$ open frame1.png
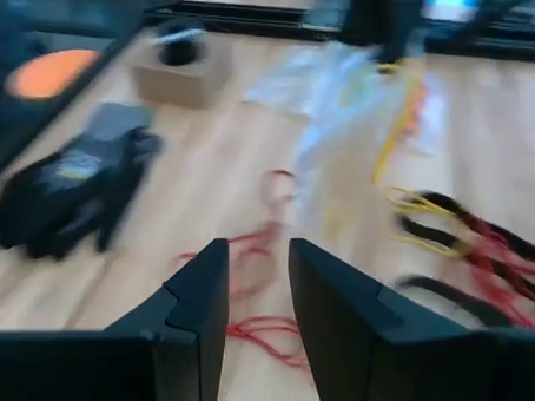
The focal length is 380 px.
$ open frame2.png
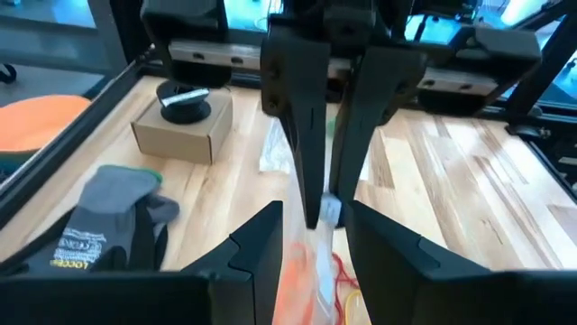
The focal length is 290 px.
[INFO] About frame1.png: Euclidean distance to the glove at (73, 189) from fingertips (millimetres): 344
